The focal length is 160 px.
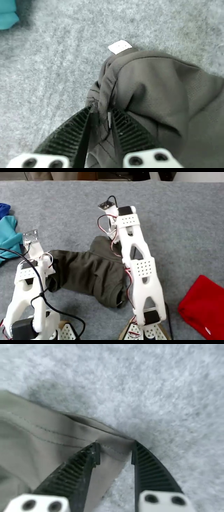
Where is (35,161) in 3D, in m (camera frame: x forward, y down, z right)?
(0.071, 0.035, -0.032)

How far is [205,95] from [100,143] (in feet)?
0.31

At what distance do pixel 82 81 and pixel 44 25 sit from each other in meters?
0.06

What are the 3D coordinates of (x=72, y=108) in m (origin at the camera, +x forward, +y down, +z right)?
(0.142, 0.023, -0.032)

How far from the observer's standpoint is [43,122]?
143 mm

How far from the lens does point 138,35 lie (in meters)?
0.14

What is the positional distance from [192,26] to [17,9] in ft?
0.49

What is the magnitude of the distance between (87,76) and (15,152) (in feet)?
0.31

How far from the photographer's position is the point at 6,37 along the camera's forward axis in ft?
0.45

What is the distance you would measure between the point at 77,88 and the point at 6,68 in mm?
64

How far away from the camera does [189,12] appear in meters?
0.14

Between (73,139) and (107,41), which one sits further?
(107,41)

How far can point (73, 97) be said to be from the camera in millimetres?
141

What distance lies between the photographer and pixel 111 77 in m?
0.13

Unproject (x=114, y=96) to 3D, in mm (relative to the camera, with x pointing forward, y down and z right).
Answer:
(129, 11, 5)

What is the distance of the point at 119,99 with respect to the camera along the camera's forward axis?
12.8 centimetres

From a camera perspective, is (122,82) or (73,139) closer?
(73,139)

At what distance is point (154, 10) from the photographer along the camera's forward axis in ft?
0.45

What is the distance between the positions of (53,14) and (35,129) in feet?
0.33

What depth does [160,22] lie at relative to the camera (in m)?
0.14

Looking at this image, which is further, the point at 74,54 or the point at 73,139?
the point at 74,54
